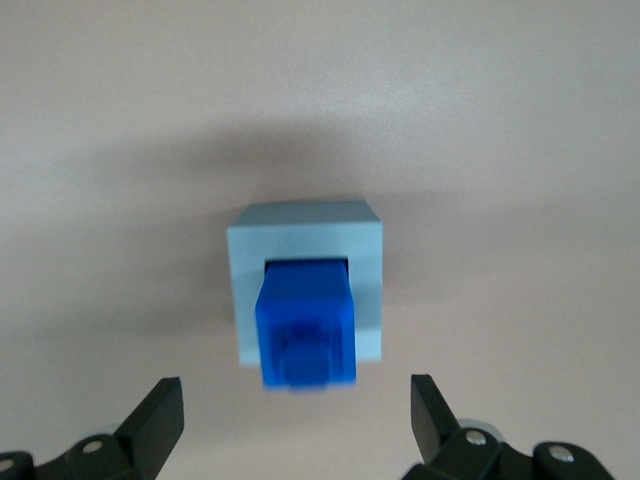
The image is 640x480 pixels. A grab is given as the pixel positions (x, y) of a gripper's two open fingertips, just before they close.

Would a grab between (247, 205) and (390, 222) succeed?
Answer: No

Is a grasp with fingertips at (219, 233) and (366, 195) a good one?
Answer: No

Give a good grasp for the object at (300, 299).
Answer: [[230, 314], [383, 344]]

